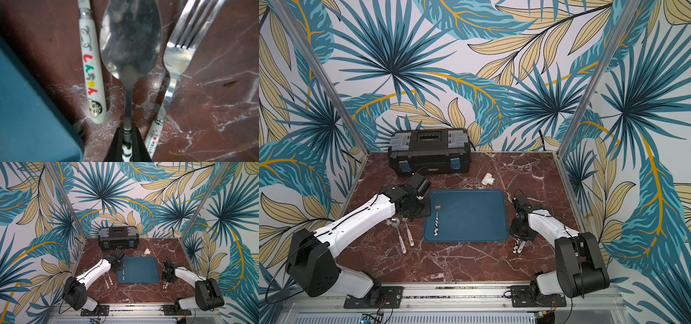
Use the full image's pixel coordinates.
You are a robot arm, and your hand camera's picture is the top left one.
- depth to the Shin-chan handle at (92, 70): 6.9 cm
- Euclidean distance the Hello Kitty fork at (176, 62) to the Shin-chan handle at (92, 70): 6.7 cm
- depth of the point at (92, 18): 6.3 cm
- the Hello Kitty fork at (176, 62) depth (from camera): 7.5 cm
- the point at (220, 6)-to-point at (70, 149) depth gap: 4.5 cm
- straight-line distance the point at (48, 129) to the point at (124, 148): 8.3 cm
